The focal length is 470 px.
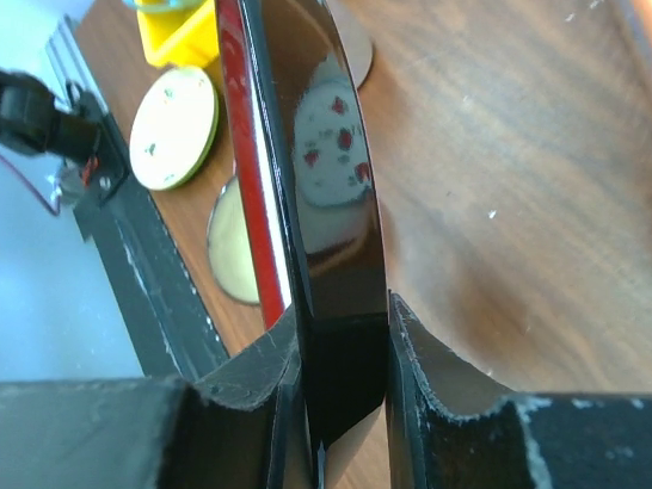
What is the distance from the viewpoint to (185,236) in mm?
555

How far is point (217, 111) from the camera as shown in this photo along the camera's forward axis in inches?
21.48

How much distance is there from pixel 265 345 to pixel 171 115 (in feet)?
1.839

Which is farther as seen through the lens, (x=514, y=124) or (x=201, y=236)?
(x=201, y=236)

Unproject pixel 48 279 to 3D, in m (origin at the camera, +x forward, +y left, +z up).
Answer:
(0.692, 0.396, -0.050)

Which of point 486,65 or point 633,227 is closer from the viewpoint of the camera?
point 633,227

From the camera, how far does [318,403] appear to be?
0.335 ft

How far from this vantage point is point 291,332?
4.22 inches

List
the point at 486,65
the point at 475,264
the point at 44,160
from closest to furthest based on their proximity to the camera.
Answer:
the point at 475,264 < the point at 486,65 < the point at 44,160

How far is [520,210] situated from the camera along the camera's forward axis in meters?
0.350

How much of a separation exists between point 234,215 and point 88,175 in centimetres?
34.1

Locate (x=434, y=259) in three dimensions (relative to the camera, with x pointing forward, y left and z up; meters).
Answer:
(0.382, -0.089, -0.012)

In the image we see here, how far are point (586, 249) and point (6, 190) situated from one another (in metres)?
0.880

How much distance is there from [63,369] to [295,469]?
64.8cm

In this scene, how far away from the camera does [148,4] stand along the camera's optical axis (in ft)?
1.908

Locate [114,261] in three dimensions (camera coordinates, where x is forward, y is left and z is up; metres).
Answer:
(0.613, 0.269, -0.022)

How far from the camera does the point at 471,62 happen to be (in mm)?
394

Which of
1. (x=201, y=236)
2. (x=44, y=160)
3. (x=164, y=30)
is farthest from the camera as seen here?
(x=44, y=160)

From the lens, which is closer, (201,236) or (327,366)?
(327,366)

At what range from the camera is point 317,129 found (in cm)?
9.6

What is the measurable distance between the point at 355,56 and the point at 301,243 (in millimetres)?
394

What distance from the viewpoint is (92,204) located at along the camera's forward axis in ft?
2.181

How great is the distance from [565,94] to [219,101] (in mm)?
377
